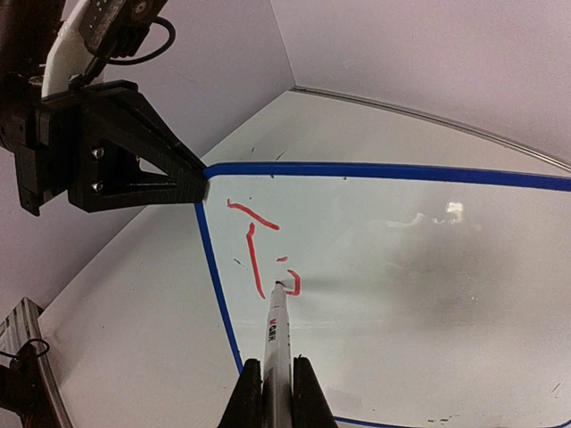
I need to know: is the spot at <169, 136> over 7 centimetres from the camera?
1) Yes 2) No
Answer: 1) Yes
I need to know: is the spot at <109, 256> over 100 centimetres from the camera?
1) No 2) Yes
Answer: 1) No
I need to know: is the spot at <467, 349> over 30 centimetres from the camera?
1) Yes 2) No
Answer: 2) No
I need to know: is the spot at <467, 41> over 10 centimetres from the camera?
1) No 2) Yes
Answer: 2) Yes
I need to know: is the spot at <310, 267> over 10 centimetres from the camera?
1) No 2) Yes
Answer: 2) Yes
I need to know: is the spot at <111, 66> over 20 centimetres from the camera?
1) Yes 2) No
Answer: 1) Yes
